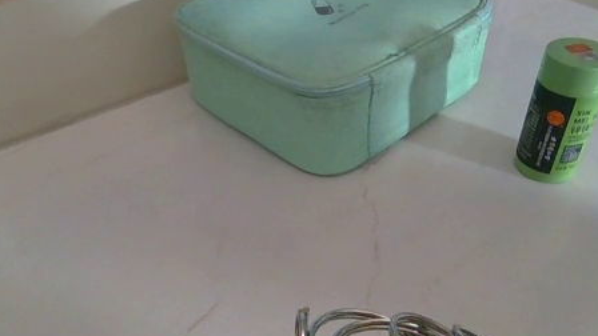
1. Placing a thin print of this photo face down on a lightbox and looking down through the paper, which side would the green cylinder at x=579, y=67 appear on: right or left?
left
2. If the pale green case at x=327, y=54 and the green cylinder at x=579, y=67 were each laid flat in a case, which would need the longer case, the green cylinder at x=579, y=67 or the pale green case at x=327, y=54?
the pale green case
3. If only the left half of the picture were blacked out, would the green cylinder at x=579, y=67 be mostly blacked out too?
no
